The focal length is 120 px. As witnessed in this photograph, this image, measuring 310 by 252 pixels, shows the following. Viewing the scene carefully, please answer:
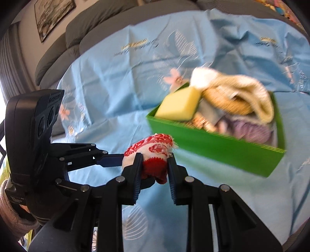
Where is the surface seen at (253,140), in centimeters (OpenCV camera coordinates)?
(17.7, 2.6, 16.0)

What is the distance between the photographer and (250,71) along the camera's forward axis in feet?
0.983

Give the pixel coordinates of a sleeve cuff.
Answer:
(9, 209)

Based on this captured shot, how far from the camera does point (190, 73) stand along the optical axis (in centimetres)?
33.4

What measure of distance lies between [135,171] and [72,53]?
0.826m

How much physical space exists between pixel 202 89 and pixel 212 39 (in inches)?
9.00

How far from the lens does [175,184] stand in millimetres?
74

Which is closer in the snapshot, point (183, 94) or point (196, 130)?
point (196, 130)

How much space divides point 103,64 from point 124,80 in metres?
0.126

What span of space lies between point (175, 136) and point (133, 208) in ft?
0.512

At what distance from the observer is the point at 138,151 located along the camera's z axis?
0.114 meters

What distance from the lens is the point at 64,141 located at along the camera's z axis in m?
0.463

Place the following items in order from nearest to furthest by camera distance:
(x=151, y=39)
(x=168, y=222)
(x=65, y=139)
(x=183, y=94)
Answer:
(x=168, y=222) < (x=183, y=94) < (x=151, y=39) < (x=65, y=139)

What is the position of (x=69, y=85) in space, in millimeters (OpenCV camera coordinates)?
(-442, -209, 461)

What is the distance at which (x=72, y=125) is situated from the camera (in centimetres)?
52.3

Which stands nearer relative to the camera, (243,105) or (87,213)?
(87,213)

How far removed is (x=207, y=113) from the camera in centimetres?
21.4

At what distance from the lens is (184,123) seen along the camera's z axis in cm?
20.9
